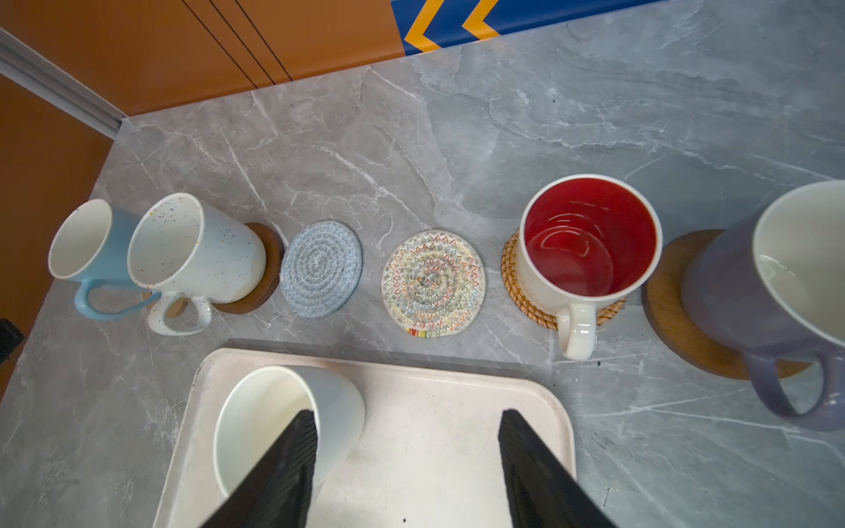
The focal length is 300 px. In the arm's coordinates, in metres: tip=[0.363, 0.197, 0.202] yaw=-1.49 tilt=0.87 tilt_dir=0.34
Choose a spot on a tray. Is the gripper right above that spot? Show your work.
Tray: at (420, 471)
Going straight down, the gripper lands at: (469, 393)
Gap right in the picture: about -0.045 m
Gap up in the picture: about -0.059 m
Picture right, in the arm's axes = (cos(yaw), sin(yaw)) = (cos(-1.49), sin(-1.49)) = (0.081, -0.997)
Picture up, in the arm's axes = (-sin(yaw), cos(yaw)) = (0.997, 0.081)
Move = gap right * picture right + gap up * picture up = -0.045 * (0.081, -0.997) + (-0.059) * (0.997, 0.081) = (-0.062, 0.040) m
Target = tip + move = (0.363, 0.197) + (-0.062, 0.040) = (0.301, 0.237) m
Distance to move = sqrt((-0.062)^2 + 0.040^2) = 0.074 m
Lined up (within 0.02 m)? 0.074 >= 0.02, so no
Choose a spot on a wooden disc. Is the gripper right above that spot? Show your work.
Wooden disc: at (688, 342)
Going straight down, the gripper lands at: (469, 393)
Gap right in the picture: about 0.168 m
Gap up in the picture: about 0.036 m
Picture right, in the arm's axes = (cos(yaw), sin(yaw)) = (cos(-1.49), sin(-1.49)) = (0.081, -0.997)
Picture up, in the arm's axes = (-sin(yaw), cos(yaw)) = (0.997, 0.081)
Move = gap right * picture right + gap up * picture up = 0.168 * (0.081, -0.997) + 0.036 * (0.997, 0.081) = (0.050, -0.165) m
Target = tip + move = (0.363, 0.197) + (0.050, -0.165) = (0.413, 0.032) m
Distance to move = sqrt(0.050^2 + (-0.165)^2) = 0.172 m
Lined up (within 0.02 m)? 0.172 >= 0.02, so no
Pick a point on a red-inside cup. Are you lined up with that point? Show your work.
Red-inside cup: at (591, 233)
Going straight down, the gripper lands at: (469, 393)
Gap right in the picture: about 0.116 m
Gap up in the picture: about 0.123 m
Picture right, in the arm's axes = (cos(yaw), sin(yaw)) = (cos(-1.49), sin(-1.49)) = (0.081, -0.997)
Picture up, in the arm's axes = (-sin(yaw), cos(yaw)) = (0.997, 0.081)
Move = gap right * picture right + gap up * picture up = 0.116 * (0.081, -0.997) + 0.123 * (0.997, 0.081) = (0.132, -0.106) m
Target = tip + move = (0.363, 0.197) + (0.132, -0.106) = (0.495, 0.091) m
Distance to move = sqrt(0.132^2 + (-0.106)^2) = 0.169 m
Lined up (within 0.02 m)? 0.169 >= 0.02, so no
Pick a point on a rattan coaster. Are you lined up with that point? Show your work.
Rattan coaster: at (538, 316)
Going straight down, the gripper lands at: (469, 393)
Gap right in the picture: about 0.065 m
Gap up in the picture: about 0.060 m
Picture right, in the arm's axes = (cos(yaw), sin(yaw)) = (cos(-1.49), sin(-1.49)) = (0.081, -0.997)
Picture up, in the arm's axes = (-sin(yaw), cos(yaw)) = (0.997, 0.081)
Move = gap right * picture right + gap up * picture up = 0.065 * (0.081, -0.997) + 0.060 * (0.997, 0.081) = (0.065, -0.060) m
Target = tip + move = (0.363, 0.197) + (0.065, -0.060) = (0.428, 0.137) m
Distance to move = sqrt(0.065^2 + (-0.060)^2) = 0.088 m
Lined up (within 0.02 m)? 0.088 >= 0.02, so no
